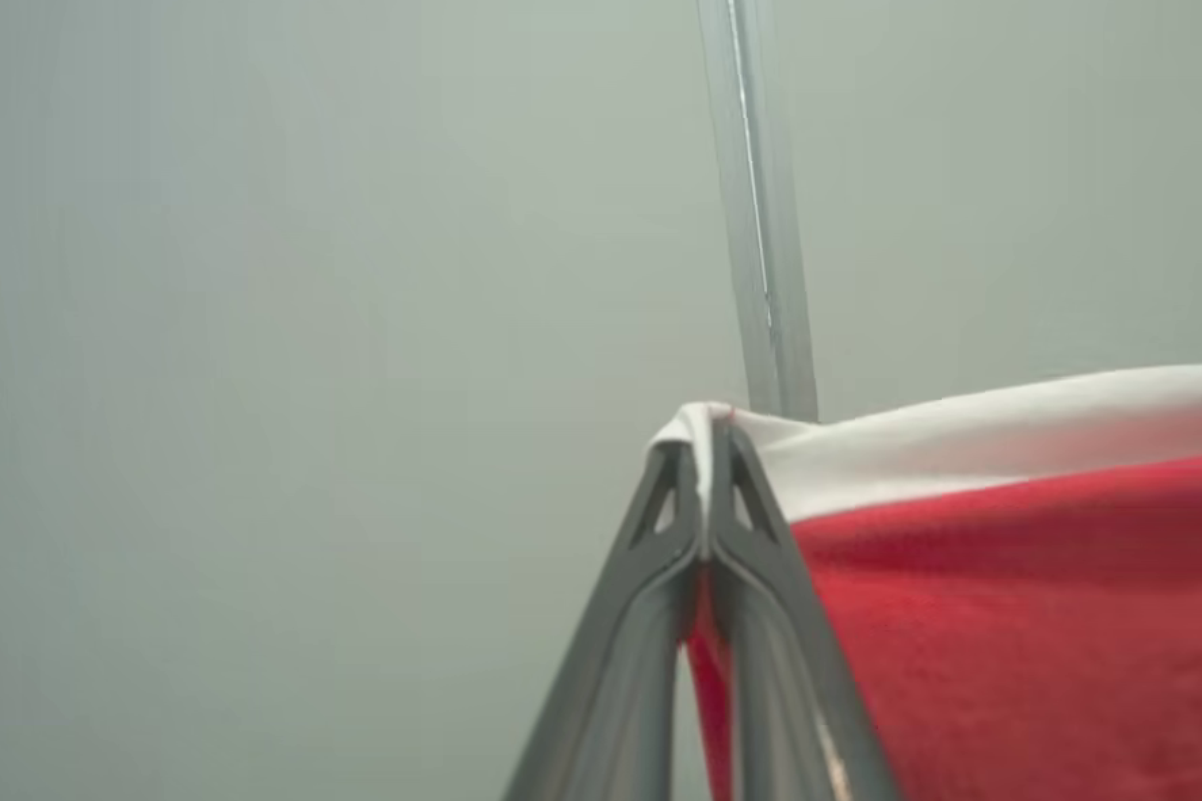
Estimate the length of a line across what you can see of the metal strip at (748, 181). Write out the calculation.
Actual span ≈ 6.9 cm
Edge pixels: (721, 185), (791, 177)
Apparent span = √((791 - 721)² + (185 - 177)²) = 70 px
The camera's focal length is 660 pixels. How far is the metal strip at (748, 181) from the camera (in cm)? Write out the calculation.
Distance = focal length × actual span / apparent span = 660 × 6.9 / 70 = 65.1 cm
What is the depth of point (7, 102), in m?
0.453
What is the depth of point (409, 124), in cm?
54.0
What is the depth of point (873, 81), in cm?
63.7
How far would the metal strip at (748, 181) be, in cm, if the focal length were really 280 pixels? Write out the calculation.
Distance = focal length × actual span / apparent span = 280 × 6.9 / 70 = 27.6 cm
